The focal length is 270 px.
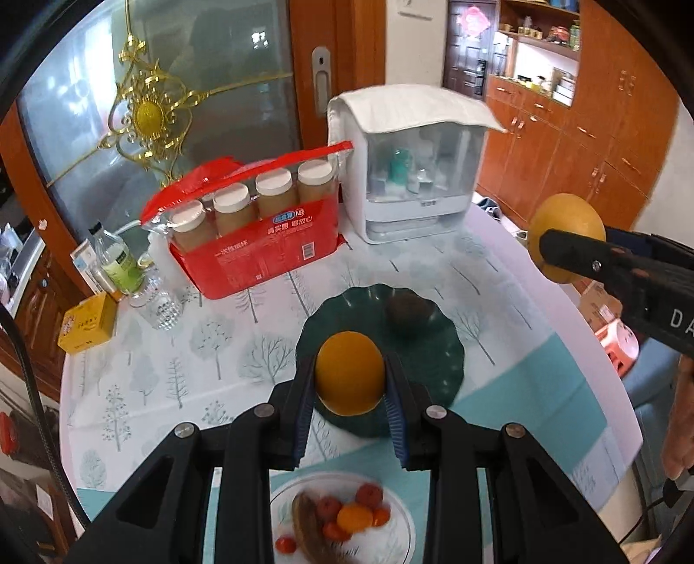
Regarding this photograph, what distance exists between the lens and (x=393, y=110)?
324 mm

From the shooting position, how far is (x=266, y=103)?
415 mm

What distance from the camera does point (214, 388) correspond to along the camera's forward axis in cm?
35.5

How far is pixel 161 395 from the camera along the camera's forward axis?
1.113ft

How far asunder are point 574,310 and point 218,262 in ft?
2.294

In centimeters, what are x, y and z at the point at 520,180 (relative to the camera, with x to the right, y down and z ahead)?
(130.1, -84.2, 153.9)

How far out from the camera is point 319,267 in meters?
0.499

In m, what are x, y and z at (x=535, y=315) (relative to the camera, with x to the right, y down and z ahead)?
(0.365, 0.041, 0.416)

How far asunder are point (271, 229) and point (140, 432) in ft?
1.331

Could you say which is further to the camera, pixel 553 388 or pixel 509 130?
pixel 509 130

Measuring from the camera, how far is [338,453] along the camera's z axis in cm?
30.3

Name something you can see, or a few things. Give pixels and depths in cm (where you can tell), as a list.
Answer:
- avocado (410, 309): 37.0 cm
- glass (162, 306)
- bottle (117, 264): 38.7 cm
- yellow box (86, 323)
- dark green leaf plate (438, 359): 36.6 cm
- white plate (404, 527)

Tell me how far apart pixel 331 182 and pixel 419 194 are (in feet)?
0.532

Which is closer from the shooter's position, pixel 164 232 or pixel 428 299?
pixel 164 232

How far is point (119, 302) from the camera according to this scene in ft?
1.508

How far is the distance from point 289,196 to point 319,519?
17.24 inches

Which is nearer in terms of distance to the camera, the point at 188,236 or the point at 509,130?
the point at 188,236

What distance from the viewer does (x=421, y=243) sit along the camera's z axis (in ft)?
1.754
